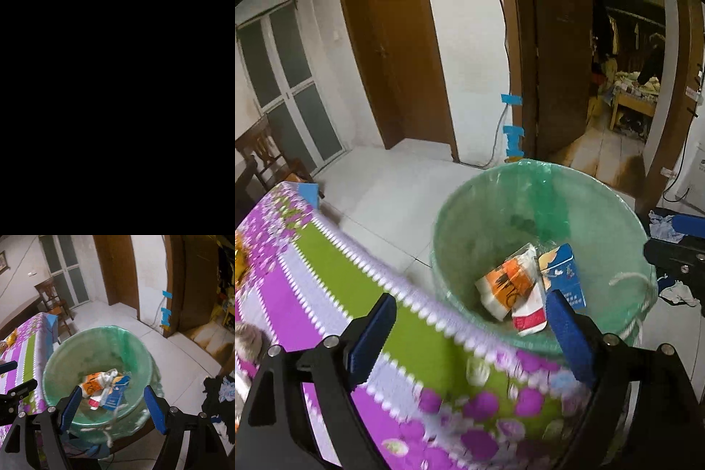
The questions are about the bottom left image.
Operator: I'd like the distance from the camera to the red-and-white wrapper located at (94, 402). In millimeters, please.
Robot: 297 mm
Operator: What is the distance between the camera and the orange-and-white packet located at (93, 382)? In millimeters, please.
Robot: 307 mm
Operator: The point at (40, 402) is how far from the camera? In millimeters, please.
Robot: 158 mm
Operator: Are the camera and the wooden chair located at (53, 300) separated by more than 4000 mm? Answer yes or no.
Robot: no
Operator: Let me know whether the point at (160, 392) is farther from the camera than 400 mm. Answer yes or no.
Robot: no
